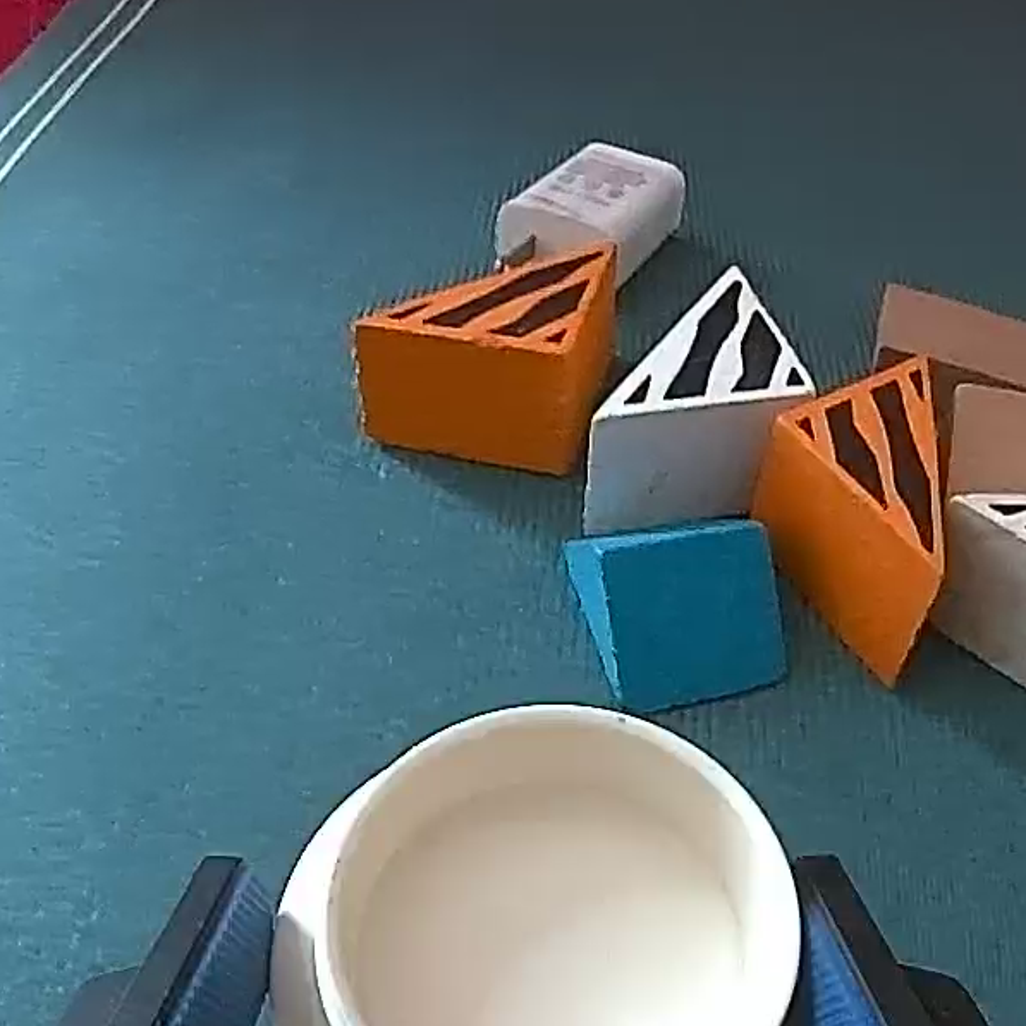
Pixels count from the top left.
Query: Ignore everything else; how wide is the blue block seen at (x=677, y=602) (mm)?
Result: 32 mm.
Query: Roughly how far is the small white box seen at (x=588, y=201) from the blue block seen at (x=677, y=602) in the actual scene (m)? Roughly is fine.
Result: 0.11 m.
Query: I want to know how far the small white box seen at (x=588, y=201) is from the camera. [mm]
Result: 230 mm.
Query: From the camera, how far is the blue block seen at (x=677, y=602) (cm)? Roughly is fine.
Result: 17 cm.
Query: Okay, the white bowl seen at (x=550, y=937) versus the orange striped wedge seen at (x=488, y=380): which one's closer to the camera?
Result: The white bowl.
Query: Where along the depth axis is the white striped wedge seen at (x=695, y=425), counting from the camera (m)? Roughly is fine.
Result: 0.17 m.
